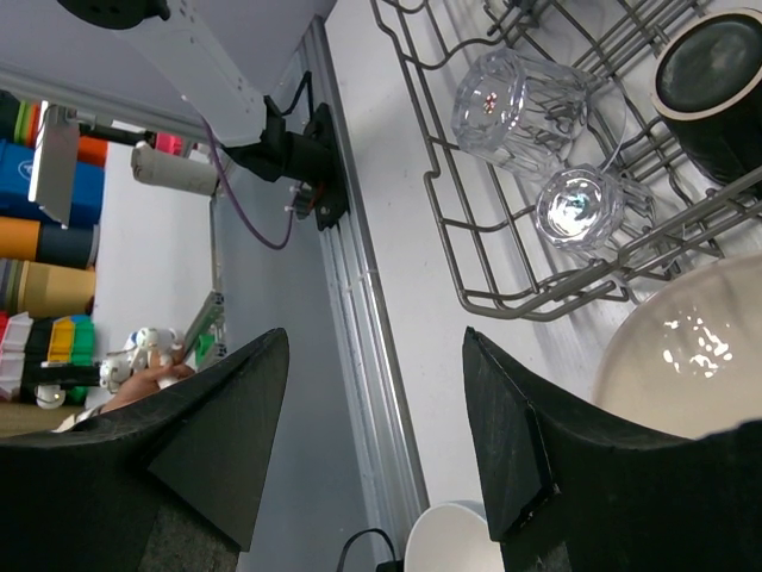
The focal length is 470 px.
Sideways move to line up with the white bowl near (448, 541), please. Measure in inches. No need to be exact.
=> 2 right
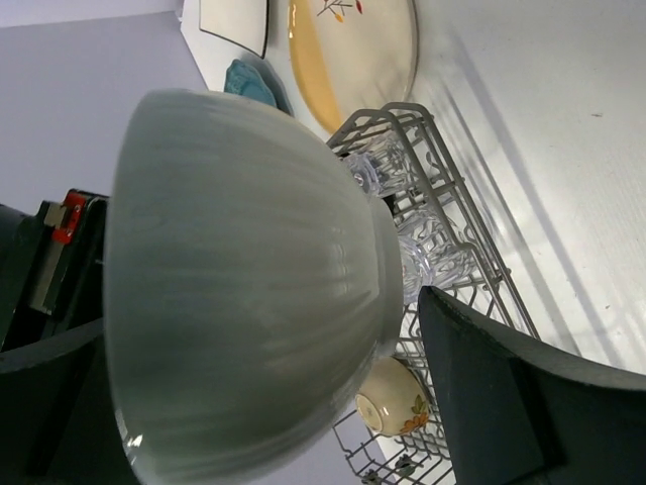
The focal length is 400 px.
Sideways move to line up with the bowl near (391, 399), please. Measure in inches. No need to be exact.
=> 4 right
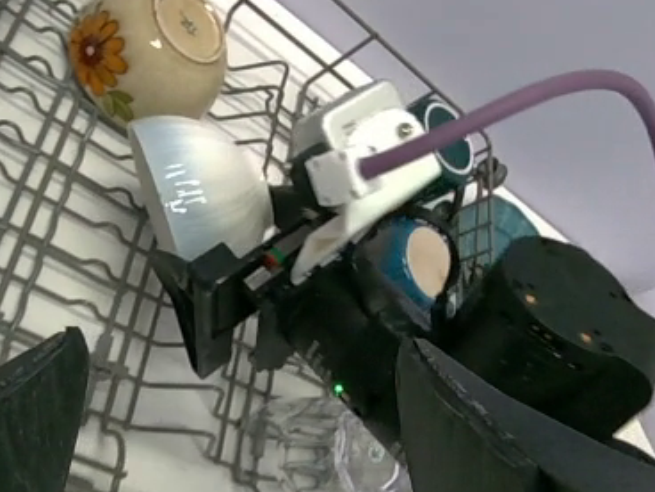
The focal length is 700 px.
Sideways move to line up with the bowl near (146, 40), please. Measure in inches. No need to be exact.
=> 3 left
